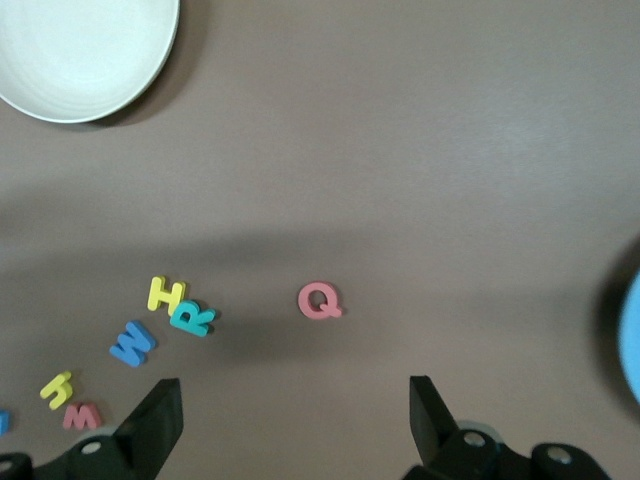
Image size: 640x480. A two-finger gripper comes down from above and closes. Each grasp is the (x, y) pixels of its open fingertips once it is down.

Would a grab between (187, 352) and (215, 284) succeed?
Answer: Yes

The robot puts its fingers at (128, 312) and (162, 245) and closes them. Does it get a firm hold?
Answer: No

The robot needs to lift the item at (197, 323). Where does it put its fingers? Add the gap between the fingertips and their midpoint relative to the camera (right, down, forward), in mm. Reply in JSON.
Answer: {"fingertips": [[171, 330], [194, 276]], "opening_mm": 56, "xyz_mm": [-125, 56, 347]}

